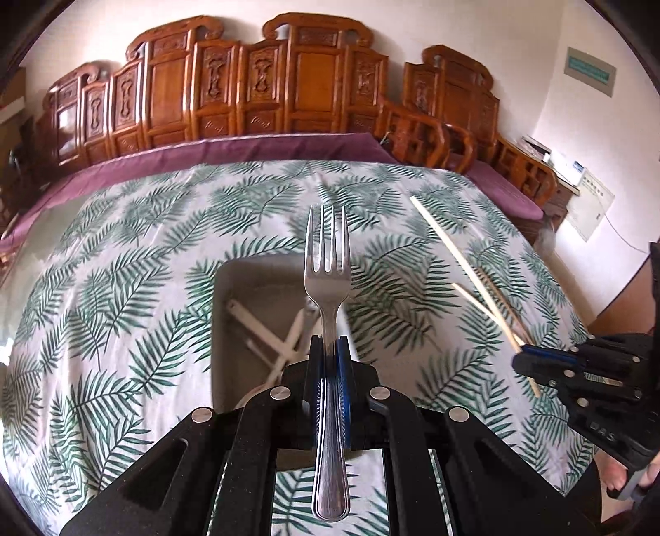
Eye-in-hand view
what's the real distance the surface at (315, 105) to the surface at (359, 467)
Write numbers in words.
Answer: One hundred twenty-seven centimetres.
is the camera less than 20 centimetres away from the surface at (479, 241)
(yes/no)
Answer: No.
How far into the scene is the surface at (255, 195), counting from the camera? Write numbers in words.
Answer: Forty-four centimetres.
